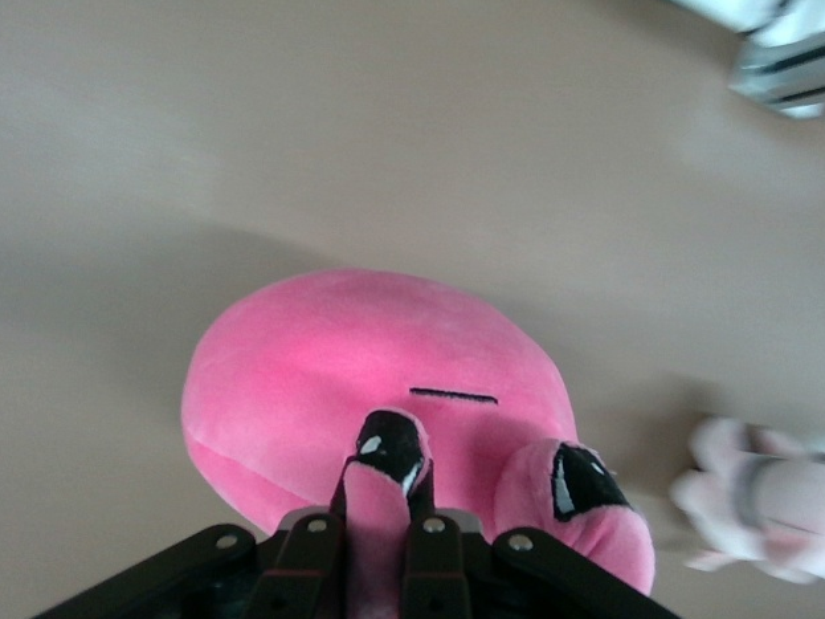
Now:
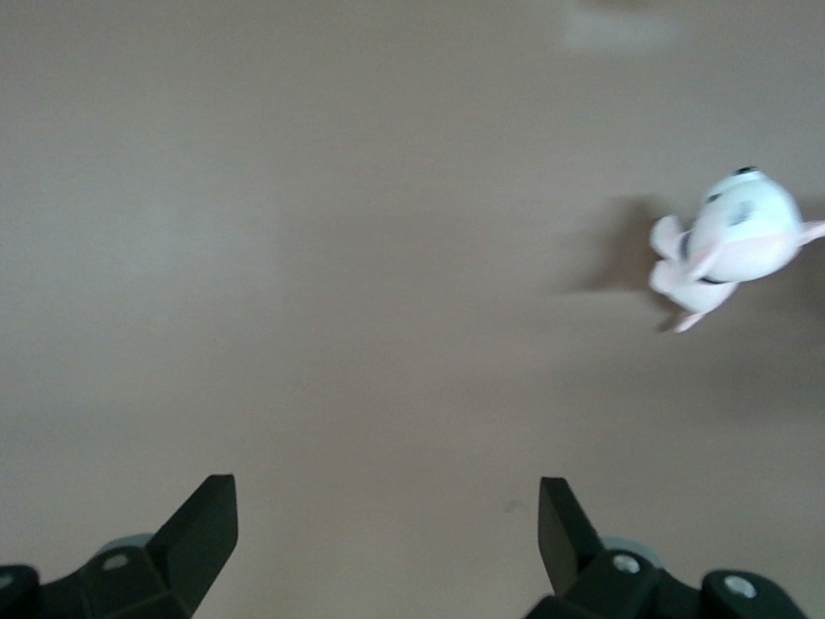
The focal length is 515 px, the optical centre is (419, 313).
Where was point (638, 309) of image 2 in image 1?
[650, 518]
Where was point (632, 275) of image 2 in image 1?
[656, 475]
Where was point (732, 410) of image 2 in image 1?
out of view
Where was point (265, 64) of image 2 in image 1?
[252, 19]
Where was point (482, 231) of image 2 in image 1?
hidden
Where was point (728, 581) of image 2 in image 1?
on the gripper
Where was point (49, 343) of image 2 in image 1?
out of view
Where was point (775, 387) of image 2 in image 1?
out of view
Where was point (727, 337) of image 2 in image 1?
[734, 571]
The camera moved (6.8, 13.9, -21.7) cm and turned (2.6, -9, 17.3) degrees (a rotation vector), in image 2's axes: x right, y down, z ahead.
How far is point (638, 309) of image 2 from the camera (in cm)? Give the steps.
Same point in image 1: (650, 518)
Lens distortion: small
With the camera's turn undone = (650, 518) rotated by (-2.6, 9, -17.3) degrees = (822, 466)
Parallax in x = 822 - 638 = 184 px
Pixels from centre = 822 - 419 = 403 px
Depth = (focal length * move right - pixels from centre * move ahead) / parallax = (515 * 6.8 - 403 * (-21.7)) / 184 = (3502 - (-8745.1)) / 184 = 12247.1 / 184 = 66.6 cm
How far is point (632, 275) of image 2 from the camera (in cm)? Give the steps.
Same point in image 1: (656, 475)
Lens distortion: small
With the camera's turn undone = (656, 475) rotated by (-2.6, 9, -17.3) degrees = (813, 418)
Parallax in x = 813 - 632 = 181 px
Pixels from centre = 813 - 419 = 394 px
Depth = (focal length * move right - pixels from centre * move ahead) / parallax = (515 * 6.8 - 394 * (-21.7)) / 181 = (3502 - (-8549.8)) / 181 = 12051.8 / 181 = 66.6 cm
